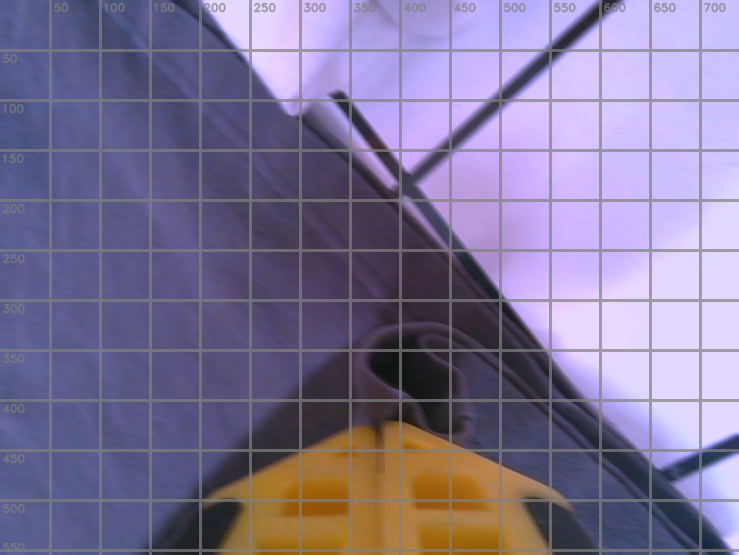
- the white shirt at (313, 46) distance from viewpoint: 119 mm
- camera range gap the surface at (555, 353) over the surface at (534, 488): 54 mm
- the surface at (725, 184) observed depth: 102 mm
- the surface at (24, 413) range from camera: 216 mm
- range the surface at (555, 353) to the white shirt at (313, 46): 102 mm
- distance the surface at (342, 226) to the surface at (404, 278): 26 mm
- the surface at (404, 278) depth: 134 mm
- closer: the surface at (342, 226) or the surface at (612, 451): The surface at (612, 451)
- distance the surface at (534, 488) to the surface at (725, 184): 85 mm
